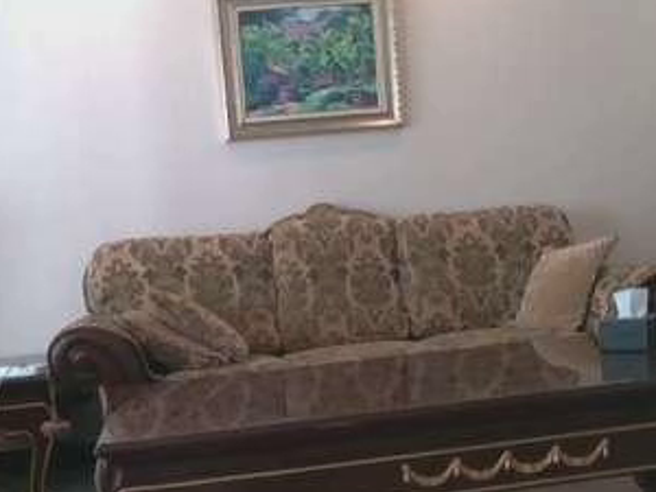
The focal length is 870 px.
**Question:** How far back from the lens is the spot at pixel [40, 86]?
**Answer:** Approximately 3.70 m

**Question:** Which is farther from the spot the photo was taken from, the spot at pixel [449, 366] or the spot at pixel [160, 57]?
**Answer:** The spot at pixel [160, 57]

**Question:** Estimate the camera's range to the spot at pixel [66, 103].
**Answer:** Approximately 3.72 m

**Question:** How far into the scene is the spot at pixel [64, 182], counting from the camera?
**Answer:** Approximately 3.70 m

**Question:** How far is the spot at pixel [226, 366] from where the picture was taken?
**Answer:** Approximately 3.02 m

**Question:** If I'm looking through this camera, how far away is the spot at pixel [420, 305]?
**Answer:** Approximately 3.64 m

